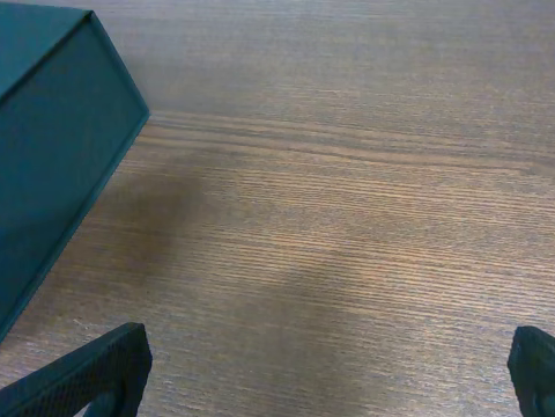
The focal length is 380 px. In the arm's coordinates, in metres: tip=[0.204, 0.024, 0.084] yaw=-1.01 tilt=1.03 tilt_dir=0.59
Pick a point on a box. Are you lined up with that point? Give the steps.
Box: pixel (56, 114)
Where the gripper would land if it went straight down: (337, 399)
Offset right in the picture ≈ -0.154 m
Offset up in the picture ≈ 0.135 m
Picture right, in the arm's axes = (cos(yaw), sin(yaw)) = (cos(-1.01), sin(-1.01)) = (0.532, -0.847)
Picture up, in the arm's axes = (-sin(yaw), cos(yaw)) = (0.847, 0.532)
Move = offset right × picture right + offset up × picture up = -0.154 × (0.532, -0.847) + 0.135 × (0.847, 0.532) = (0.032, 0.202) m
Target = tip + move = (0.204, 0.024) + (0.032, 0.202) = (0.236, 0.226) m
Distance to move = √(0.032² + 0.202²) = 0.205 m
Lined up (within 0.02 m)? 0.205 ≥ 0.02, so no
